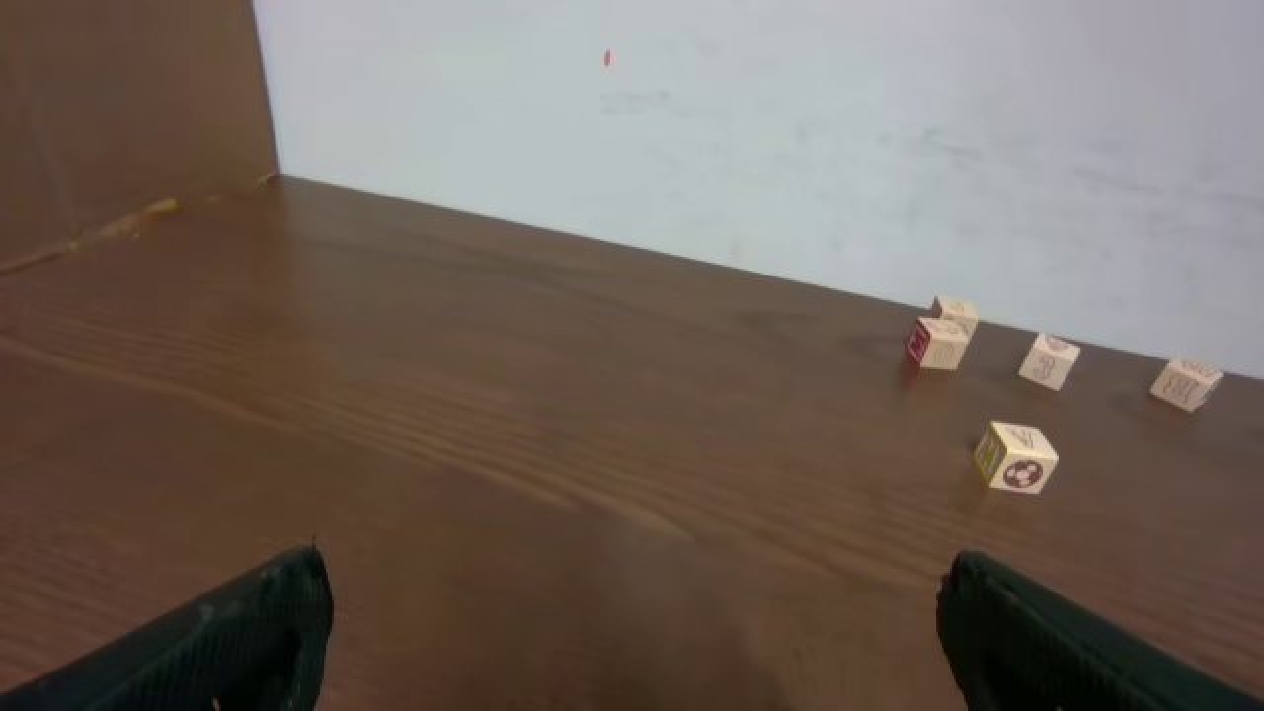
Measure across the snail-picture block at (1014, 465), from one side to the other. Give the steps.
True size ≈ 3.8 cm
Edge pixels: (1010, 488), (1021, 426)
Apparent size = √((1021 - 1010)² + (488 - 426)²) = 63 px
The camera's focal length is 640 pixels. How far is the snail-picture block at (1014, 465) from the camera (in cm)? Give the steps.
Distance = focal length · true size / apparent size = 640 · 3.8 / 63 = 38.6 cm
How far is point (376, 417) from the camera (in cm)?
37.7
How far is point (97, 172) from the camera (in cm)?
52.3
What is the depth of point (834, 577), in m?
0.32
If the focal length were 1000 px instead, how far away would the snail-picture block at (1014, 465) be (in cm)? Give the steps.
Distance = focal length · true size / apparent size = 1000 · 3.8 / 63 = 60.3 cm
